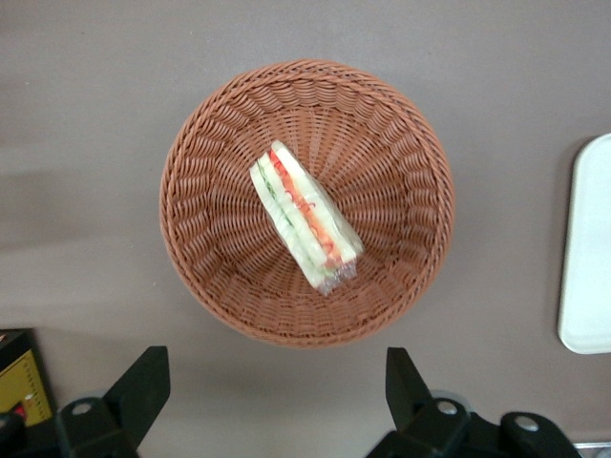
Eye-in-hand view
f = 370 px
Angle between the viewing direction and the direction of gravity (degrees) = 16
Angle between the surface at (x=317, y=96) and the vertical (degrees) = 26
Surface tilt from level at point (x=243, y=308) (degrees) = 58
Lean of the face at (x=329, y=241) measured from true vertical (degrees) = 54
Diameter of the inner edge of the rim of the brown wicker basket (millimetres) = 272
